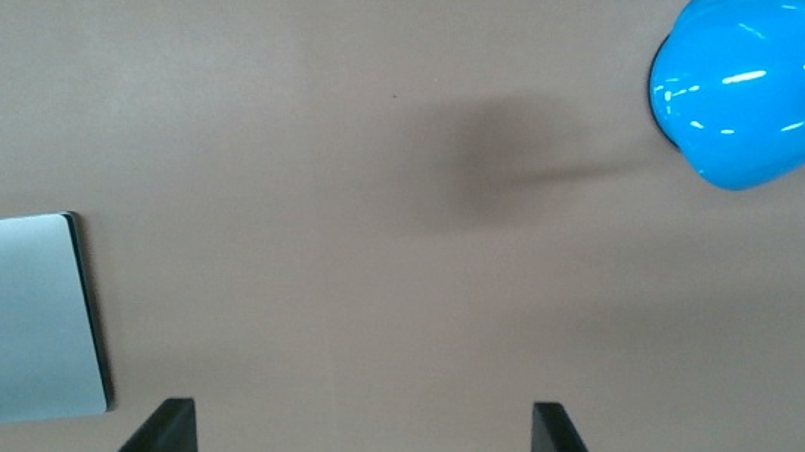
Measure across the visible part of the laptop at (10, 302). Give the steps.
True size ≈ 20.9 cm
Opposite edges: (3, 219), (21, 419)
Size in the image = √((21 - 3)² + (419 - 219)²) = 201 px
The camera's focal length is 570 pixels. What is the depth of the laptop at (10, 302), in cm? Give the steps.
Depth = focal length · true size / size in the image = 570 · 20.9 / 201 = 59.3 cm
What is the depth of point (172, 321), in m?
0.579
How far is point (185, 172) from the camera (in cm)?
55.9
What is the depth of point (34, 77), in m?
0.550
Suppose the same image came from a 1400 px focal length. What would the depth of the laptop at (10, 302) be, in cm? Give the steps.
Depth = focal length · true size / size in the image = 1400 · 20.9 / 201 = 145.6 cm
